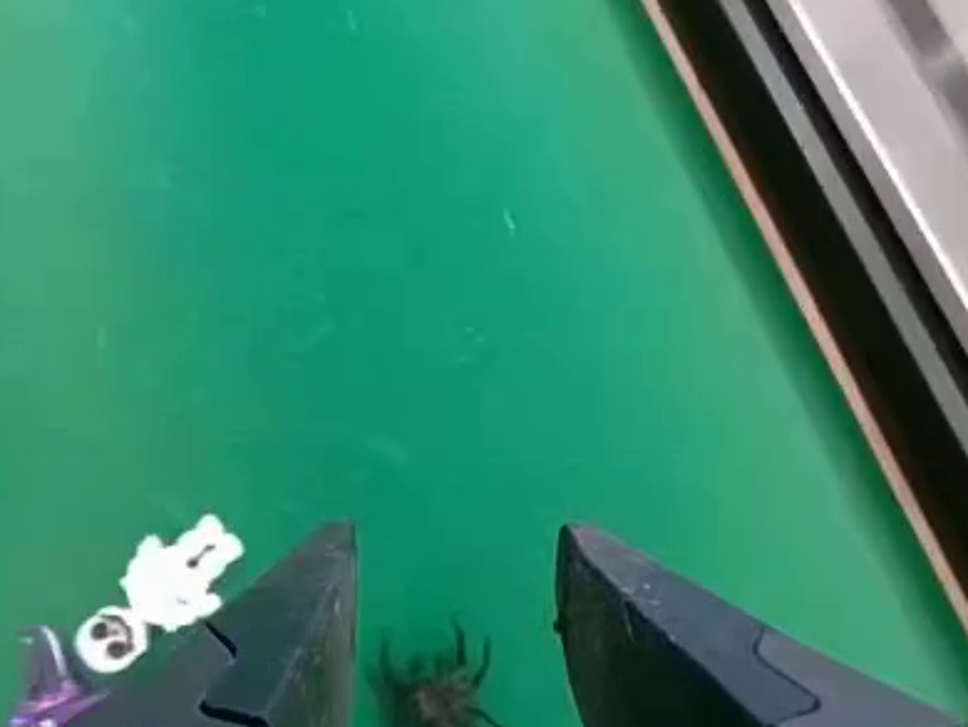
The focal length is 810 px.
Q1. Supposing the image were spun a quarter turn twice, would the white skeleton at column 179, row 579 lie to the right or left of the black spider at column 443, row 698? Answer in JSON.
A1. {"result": "right"}

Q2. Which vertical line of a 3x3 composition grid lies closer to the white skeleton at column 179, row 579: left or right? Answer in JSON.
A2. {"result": "left"}

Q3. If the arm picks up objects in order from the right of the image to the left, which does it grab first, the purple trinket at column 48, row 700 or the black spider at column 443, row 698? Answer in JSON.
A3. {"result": "the black spider"}

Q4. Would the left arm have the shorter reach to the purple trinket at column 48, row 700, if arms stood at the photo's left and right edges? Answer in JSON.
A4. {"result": "yes"}

